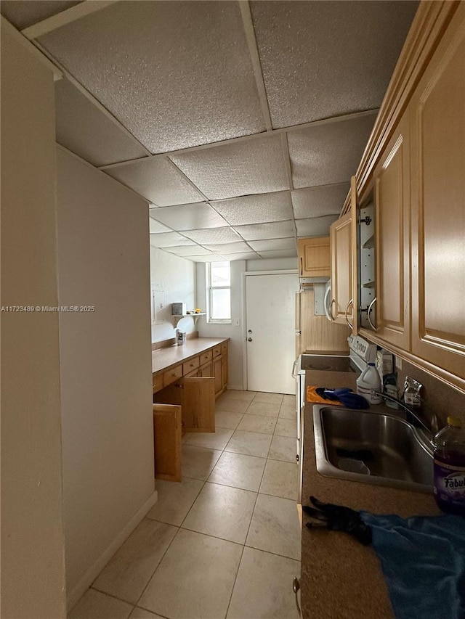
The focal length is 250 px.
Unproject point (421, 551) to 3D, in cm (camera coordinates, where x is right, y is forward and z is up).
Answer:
(47, 63, -61)

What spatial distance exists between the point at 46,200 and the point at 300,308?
2.92m

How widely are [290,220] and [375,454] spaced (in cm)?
199

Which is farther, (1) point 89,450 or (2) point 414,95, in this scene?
(1) point 89,450

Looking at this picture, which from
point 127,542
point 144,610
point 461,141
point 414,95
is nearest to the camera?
point 461,141

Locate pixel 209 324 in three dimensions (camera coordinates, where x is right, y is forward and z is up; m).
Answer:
(-0.42, 4.58, -0.28)

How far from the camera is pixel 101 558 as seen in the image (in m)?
1.46

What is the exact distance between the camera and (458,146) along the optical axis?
0.51m

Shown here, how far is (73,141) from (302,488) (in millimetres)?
1818

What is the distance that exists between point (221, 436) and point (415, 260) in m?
2.83

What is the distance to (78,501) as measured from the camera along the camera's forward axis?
134 centimetres

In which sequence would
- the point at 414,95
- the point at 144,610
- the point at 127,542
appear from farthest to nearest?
1. the point at 127,542
2. the point at 144,610
3. the point at 414,95

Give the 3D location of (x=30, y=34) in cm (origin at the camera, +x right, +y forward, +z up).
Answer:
(-60, 75, 82)

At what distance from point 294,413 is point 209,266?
2.84m

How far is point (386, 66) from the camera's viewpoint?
0.86m

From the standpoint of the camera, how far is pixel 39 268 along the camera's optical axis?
0.76m

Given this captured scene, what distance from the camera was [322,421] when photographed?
139cm

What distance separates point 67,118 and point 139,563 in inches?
93.6

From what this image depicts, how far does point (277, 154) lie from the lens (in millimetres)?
1369

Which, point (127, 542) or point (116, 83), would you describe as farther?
point (127, 542)

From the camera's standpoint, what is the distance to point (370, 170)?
1.11m

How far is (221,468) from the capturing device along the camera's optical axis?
2355 millimetres

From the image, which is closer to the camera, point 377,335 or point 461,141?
point 461,141
